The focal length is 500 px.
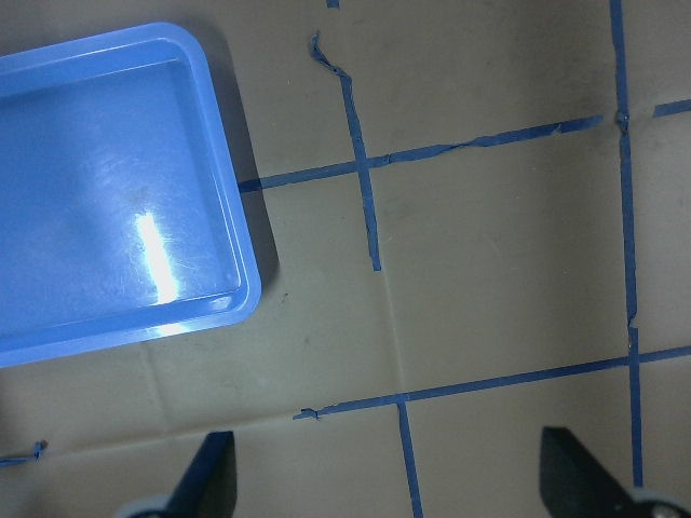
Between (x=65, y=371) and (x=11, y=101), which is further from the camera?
(x=65, y=371)

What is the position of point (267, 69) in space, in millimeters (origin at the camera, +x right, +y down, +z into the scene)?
(-75, -164, 439)

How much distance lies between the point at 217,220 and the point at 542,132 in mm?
310

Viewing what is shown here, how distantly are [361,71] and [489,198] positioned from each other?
0.538ft

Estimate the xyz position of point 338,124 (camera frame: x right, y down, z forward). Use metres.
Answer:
(-0.012, -0.118, 0.450)

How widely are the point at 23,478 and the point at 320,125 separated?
49.6 centimetres

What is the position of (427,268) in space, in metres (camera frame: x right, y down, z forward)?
(0.072, 0.012, 0.481)

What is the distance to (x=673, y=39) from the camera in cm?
43.3

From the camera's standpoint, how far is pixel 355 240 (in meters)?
0.475

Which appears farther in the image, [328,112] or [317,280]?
[317,280]

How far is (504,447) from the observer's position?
1.730ft

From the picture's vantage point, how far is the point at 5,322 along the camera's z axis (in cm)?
49.5

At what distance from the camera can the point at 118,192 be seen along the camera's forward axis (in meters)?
0.465

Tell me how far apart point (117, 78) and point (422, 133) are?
0.276 metres

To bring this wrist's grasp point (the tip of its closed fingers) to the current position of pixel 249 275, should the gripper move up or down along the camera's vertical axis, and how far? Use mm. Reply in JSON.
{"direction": "up", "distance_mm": 42}

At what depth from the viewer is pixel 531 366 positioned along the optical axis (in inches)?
19.90

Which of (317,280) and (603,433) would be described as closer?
(317,280)

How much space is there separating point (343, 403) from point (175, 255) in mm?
225

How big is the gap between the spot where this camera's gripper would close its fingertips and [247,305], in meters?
0.318

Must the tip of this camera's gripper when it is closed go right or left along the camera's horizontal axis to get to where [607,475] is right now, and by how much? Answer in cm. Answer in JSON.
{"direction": "right", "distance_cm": 4.9}

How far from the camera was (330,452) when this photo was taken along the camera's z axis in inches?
20.85

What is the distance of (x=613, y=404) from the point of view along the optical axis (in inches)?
20.29

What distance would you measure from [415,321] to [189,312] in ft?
0.714

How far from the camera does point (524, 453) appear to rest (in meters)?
0.529

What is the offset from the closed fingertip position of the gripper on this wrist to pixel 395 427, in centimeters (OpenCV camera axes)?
(3.5, 12.0, 36.2)
